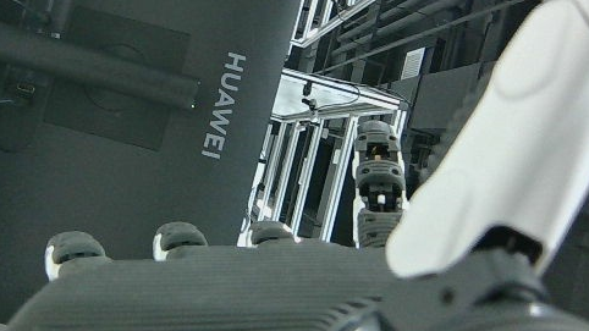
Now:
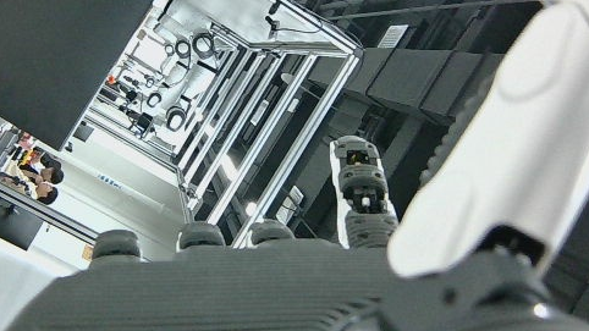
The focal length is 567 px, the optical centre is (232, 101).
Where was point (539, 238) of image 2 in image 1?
on the gripper
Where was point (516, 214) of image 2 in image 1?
on the gripper
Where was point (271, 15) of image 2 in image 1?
[307, 96]
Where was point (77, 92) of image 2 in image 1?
hidden
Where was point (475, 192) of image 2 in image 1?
on the gripper
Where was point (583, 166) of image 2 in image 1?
on the gripper
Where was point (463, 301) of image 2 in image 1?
on the gripper
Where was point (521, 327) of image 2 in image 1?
on the gripper
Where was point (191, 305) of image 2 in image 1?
on the gripper
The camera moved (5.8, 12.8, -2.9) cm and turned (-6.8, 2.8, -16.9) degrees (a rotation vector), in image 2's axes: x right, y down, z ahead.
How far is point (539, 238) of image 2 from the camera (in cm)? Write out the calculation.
Match in image 1: it moves with the camera, so can't triangulate
Depth by eye: about 7.4 cm
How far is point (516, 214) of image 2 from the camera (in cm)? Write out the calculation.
Match in image 1: it moves with the camera, so can't triangulate
Depth by eye: about 7.4 cm
